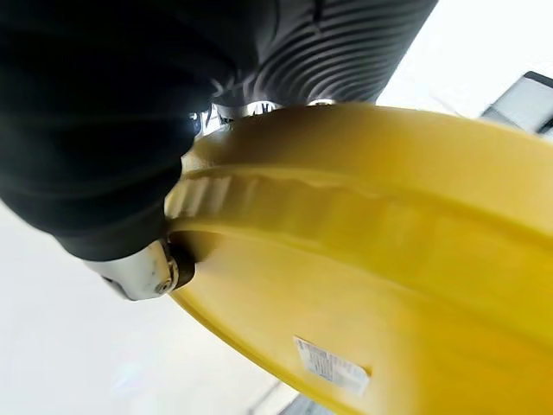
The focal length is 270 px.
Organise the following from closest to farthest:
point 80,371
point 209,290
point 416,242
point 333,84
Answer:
point 416,242, point 333,84, point 209,290, point 80,371

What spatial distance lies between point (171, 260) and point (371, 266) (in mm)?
71

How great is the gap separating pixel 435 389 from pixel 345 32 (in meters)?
0.124

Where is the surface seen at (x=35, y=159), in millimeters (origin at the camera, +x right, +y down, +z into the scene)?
(-38, -10, 46)

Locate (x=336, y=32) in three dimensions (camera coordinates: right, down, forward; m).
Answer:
(0.016, -0.043, 0.062)

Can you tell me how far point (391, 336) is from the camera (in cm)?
8.4

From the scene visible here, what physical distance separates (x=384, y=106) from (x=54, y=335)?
829 millimetres

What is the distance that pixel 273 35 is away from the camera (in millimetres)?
61

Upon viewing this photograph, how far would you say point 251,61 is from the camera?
0.065 m

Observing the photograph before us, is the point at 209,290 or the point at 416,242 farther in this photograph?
the point at 209,290

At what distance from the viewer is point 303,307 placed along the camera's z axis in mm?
100

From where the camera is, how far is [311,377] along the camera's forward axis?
16.6 centimetres

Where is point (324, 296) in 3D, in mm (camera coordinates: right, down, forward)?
(19, 23, 85)

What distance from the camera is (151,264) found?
0.276 feet

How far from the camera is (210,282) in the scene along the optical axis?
126 mm

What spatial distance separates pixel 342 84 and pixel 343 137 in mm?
24

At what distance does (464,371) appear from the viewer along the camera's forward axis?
0.089m

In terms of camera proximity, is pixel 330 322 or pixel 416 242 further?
pixel 330 322

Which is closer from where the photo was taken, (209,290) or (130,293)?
(130,293)

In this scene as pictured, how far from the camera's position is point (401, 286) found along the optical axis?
0.171ft

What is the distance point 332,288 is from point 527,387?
0.233 feet

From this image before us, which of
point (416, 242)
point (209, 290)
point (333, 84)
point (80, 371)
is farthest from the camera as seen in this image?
point (80, 371)

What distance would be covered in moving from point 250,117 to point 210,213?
1.34 inches
